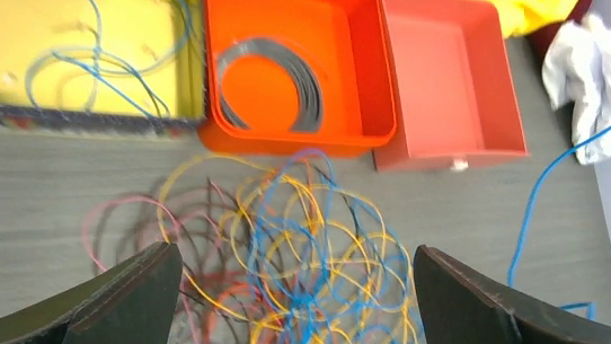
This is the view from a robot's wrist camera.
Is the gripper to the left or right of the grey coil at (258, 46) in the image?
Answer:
Right.
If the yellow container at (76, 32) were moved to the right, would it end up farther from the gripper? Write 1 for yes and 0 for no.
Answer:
0
